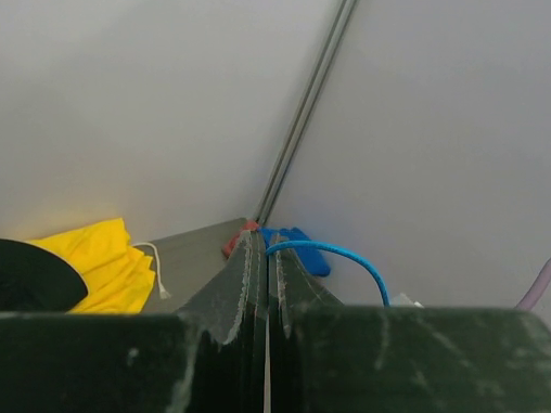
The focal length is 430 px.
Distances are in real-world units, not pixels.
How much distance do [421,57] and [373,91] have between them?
114mm

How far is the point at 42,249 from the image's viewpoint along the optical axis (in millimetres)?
681

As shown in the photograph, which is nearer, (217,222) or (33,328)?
(33,328)

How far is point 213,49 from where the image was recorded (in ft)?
2.371

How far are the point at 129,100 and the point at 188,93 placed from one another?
10.9cm

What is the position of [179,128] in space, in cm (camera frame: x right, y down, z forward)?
(-17.9, -14.6, 79.0)

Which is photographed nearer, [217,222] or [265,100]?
[265,100]

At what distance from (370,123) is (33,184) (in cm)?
62.2

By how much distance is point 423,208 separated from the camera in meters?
0.803

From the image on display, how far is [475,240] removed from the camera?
0.740 meters

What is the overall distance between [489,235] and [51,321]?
2.585ft

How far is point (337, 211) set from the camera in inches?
37.74

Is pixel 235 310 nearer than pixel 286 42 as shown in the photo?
Yes

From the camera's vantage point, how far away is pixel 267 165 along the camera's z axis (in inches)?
40.92

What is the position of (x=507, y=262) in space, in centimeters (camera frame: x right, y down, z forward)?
(38.6, 9.4, 70.9)

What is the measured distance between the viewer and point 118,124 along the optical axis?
70.1 centimetres

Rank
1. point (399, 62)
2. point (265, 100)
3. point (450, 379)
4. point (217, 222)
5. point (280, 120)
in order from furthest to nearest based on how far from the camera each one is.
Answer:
point (217, 222)
point (280, 120)
point (265, 100)
point (399, 62)
point (450, 379)

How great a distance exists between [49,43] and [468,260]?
74.3 cm

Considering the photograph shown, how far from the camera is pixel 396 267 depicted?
868mm

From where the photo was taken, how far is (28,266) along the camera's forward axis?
2.189 ft

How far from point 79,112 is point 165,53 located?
162 millimetres

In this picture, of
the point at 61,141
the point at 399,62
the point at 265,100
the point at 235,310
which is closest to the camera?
the point at 235,310

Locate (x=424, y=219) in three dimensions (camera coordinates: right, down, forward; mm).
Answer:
(282, 24, 806)
